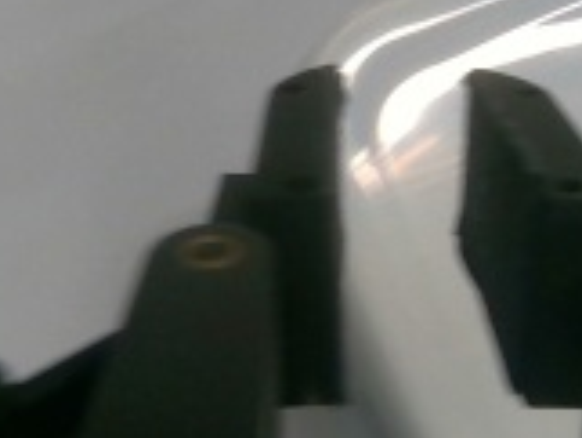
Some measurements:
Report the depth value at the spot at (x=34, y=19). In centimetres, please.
19.5
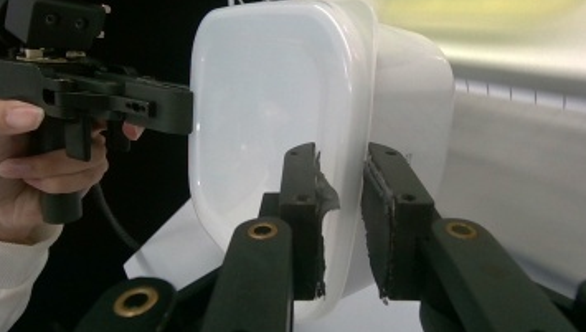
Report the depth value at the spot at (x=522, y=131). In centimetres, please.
33.9
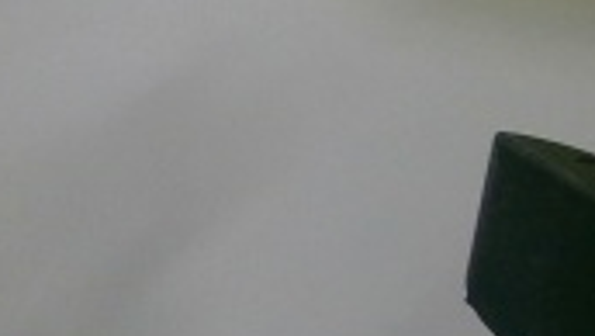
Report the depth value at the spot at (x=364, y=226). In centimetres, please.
20.1
